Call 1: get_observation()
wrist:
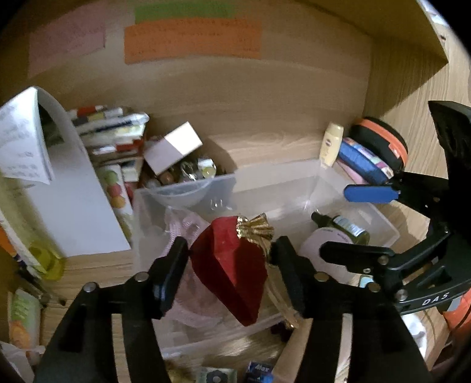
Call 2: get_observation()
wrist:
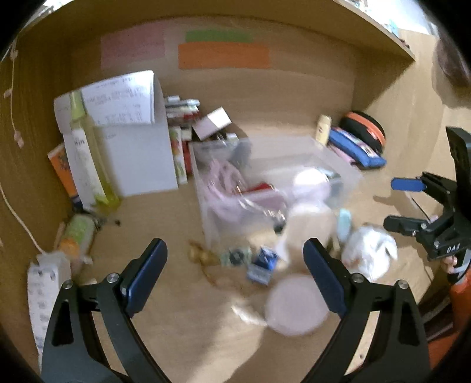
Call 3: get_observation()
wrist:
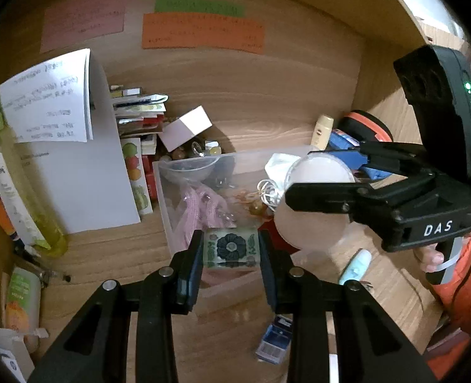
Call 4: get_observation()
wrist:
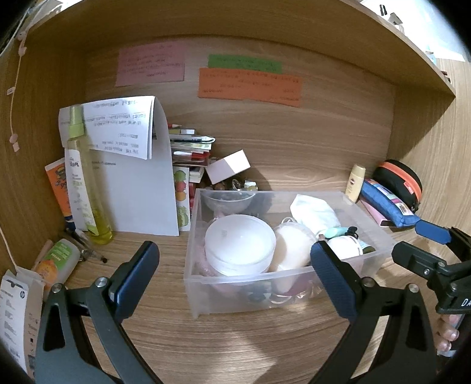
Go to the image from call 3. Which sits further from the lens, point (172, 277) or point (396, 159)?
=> Point (396, 159).
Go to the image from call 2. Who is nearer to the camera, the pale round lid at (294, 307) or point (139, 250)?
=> The pale round lid at (294, 307).
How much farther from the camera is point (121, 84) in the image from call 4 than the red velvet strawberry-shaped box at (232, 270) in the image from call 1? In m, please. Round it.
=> 0.18 m.
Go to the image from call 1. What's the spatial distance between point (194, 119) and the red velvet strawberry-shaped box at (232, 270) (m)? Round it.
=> 0.24 m.
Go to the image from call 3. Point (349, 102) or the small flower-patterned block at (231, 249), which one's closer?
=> The small flower-patterned block at (231, 249).
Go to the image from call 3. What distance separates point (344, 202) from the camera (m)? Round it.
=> 0.09 m.
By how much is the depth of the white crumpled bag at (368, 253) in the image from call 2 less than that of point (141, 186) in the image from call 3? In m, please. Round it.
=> 0.07 m.
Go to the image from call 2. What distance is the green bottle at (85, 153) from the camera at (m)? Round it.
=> 0.20 m.
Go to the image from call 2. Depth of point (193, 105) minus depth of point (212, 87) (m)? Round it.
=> -0.06 m.
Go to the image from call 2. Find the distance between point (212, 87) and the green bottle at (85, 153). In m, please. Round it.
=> 0.29 m.
